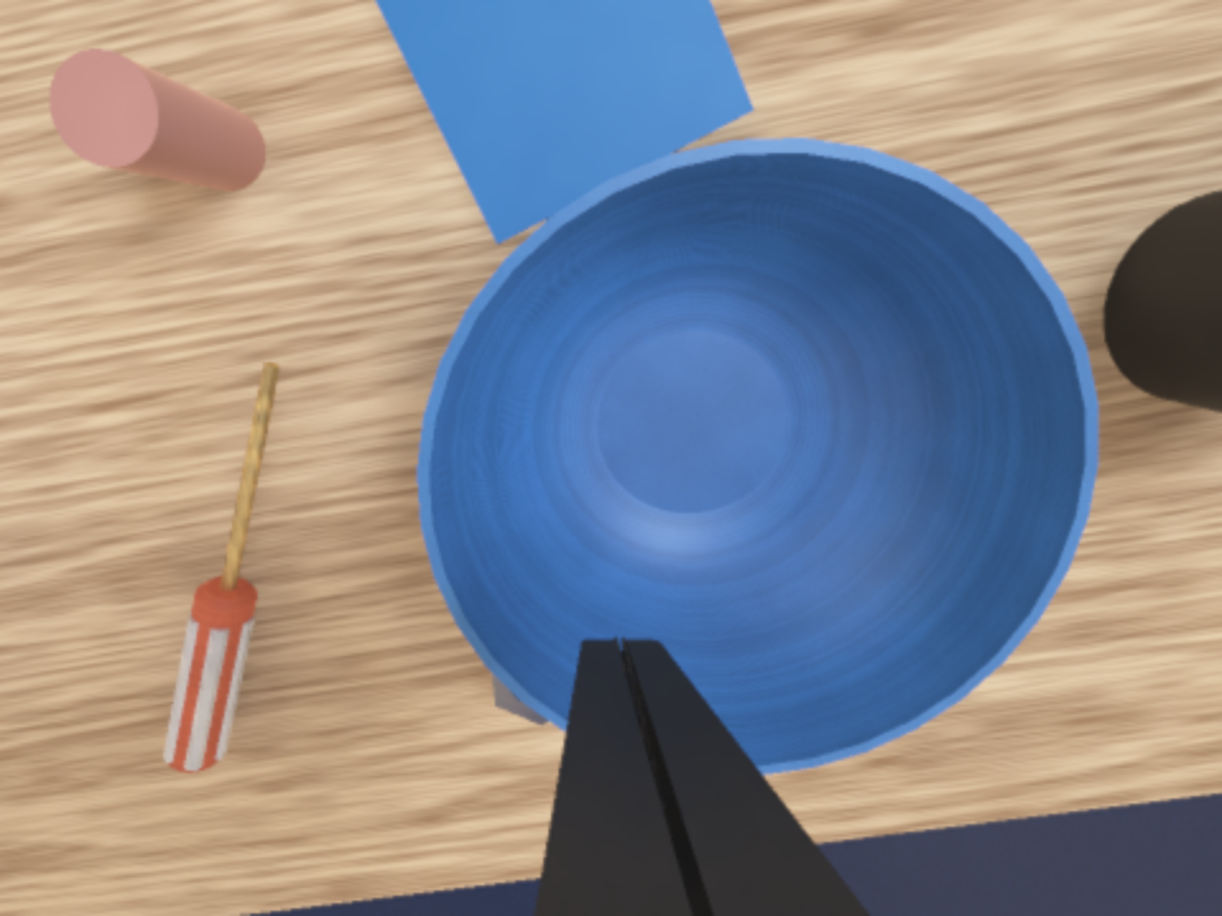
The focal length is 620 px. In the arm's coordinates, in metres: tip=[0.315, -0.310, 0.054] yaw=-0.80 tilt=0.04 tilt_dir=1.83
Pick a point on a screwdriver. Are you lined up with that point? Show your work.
Screwdriver: at (220, 626)
Spot straight below the gripper: (583, 444)
Gap right in the image ≈ -0.125 m
Gap up in the image ≈ -0.064 m
Image right, in the arm's axes = (cos(yaw), sin(yaw)) = (cos(-0.80), sin(-0.80)) = (0.697, -0.717)
Image up, in the arm's axes = (-sin(yaw), cos(yaw)) = (0.717, 0.697)
Move = gap right × image right + gap up × image up = -0.125 × (0.697, -0.717) + (-0.064) × (0.717, 0.697) = (-0.133, 0.045) m
Target = tip + move = (0.315, -0.310) + (-0.133, 0.045) = (0.182, -0.265) m
Length of the move = √((-0.133)² + 0.045²) = 0.140 m
Lined up (within 0.02 m)? 0.140 ≥ 0.02, so no
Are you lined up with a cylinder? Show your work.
Cylinder: at (151, 123)
Spot straight below the gripper: (583, 444)
Gap right in the image ≈ -0.107 m
Gap up in the image ≈ 0.092 m
Image right, in the arm's axes = (cos(yaw), sin(yaw)) = (cos(-0.80), sin(-0.80)) = (0.697, -0.717)
Image up, in the arm's axes = (-sin(yaw), cos(yaw)) = (0.717, 0.697)
Move = gap right × image right + gap up × image up = -0.107 × (0.697, -0.717) + 0.092 × (0.717, 0.697) = (-0.009, 0.141) m
Target = tip + move = (0.315, -0.310) + (-0.009, 0.141) = (0.306, -0.169) m
Length of the move = √((-0.009)² + 0.141²) = 0.141 m
Lined up (within 0.02 m)? 0.141 ≥ 0.02, so no
